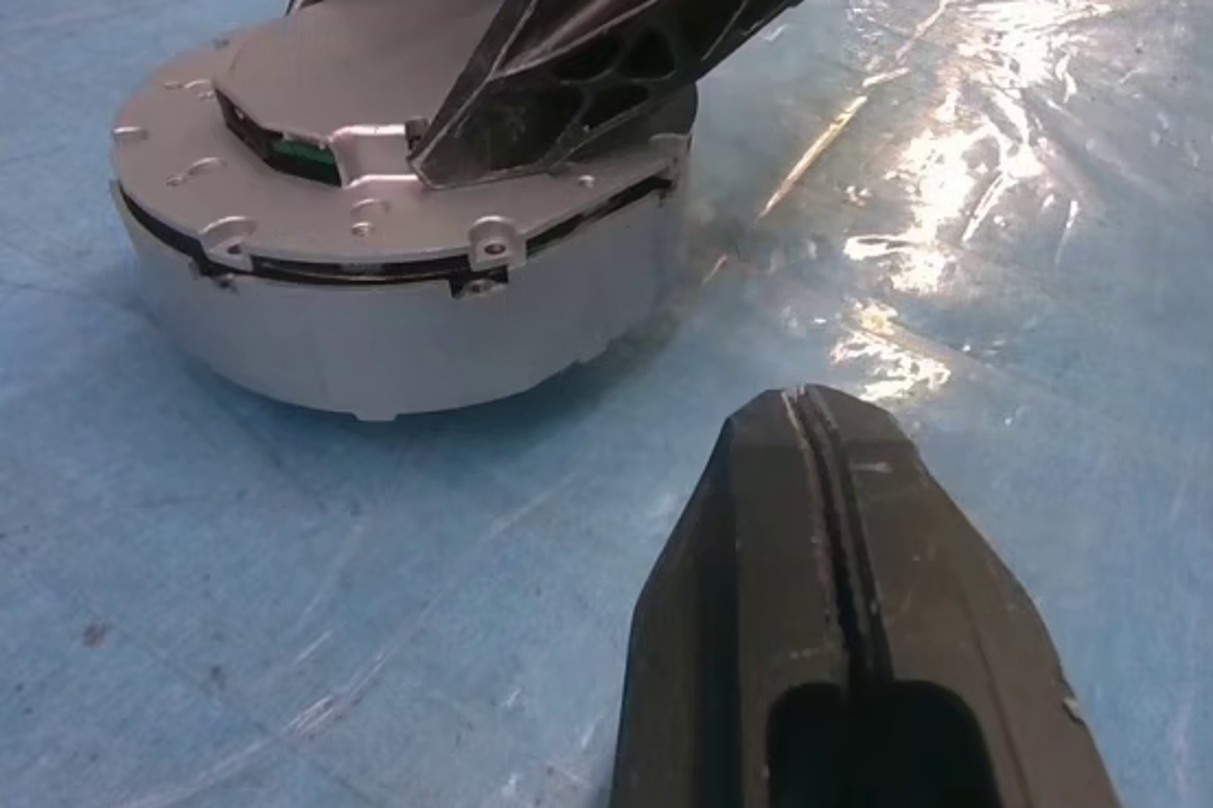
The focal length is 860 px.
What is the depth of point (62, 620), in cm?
10.9
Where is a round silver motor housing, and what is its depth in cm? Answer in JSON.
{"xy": [342, 287], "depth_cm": 10.8}
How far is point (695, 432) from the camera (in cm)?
15.2
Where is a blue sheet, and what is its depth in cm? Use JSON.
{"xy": [298, 633], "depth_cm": 11.3}
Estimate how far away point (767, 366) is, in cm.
16.9
